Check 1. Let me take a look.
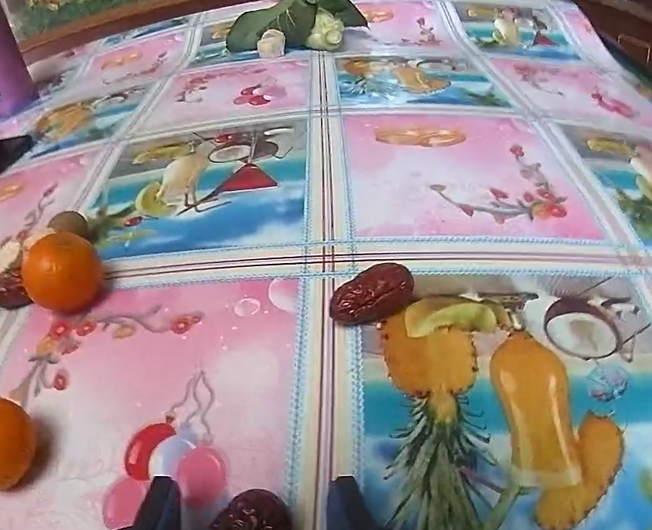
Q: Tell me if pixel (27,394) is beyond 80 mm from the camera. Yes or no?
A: yes
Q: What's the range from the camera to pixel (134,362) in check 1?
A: approx. 162 mm
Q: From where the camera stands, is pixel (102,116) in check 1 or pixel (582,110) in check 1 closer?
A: pixel (582,110) in check 1
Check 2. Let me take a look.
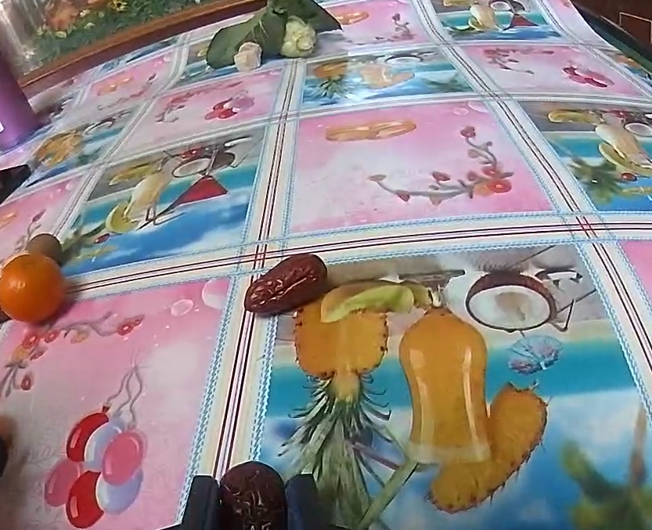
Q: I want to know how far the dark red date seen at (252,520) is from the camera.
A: approx. 105 mm
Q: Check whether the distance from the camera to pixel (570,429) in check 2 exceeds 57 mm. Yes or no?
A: yes
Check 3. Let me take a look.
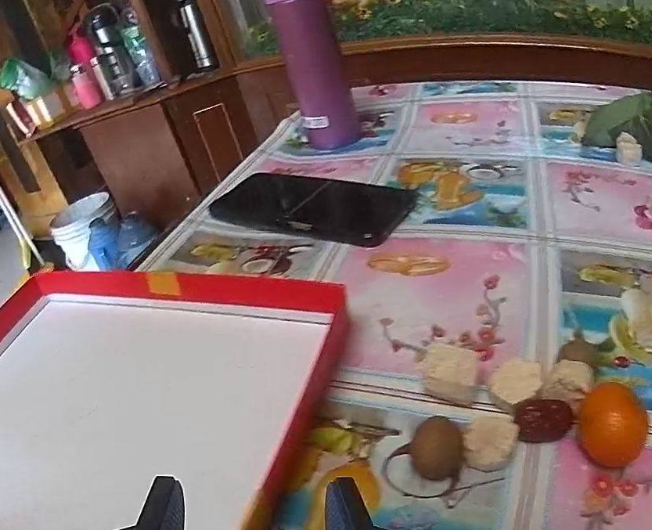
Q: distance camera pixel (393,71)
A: approx. 1264 mm
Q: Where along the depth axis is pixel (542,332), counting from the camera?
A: approx. 244 mm
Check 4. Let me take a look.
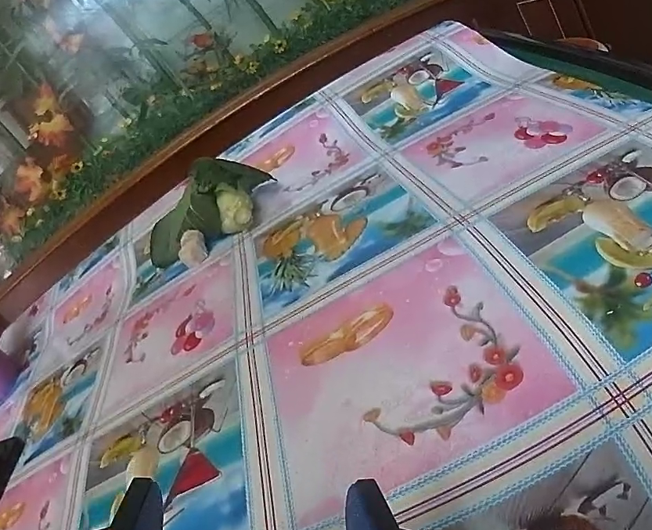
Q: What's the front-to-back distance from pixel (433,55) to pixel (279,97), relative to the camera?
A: approx. 702 mm
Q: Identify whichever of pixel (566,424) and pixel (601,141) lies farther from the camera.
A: pixel (601,141)
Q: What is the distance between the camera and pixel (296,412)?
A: approx. 220 mm
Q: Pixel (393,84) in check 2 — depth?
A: approx. 345 mm
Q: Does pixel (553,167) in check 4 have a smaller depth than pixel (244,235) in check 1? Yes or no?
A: no
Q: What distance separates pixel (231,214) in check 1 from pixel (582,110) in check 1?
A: approx. 280 mm
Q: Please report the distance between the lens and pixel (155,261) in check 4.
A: approx. 448 mm
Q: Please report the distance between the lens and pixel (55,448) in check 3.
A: approx. 220 mm
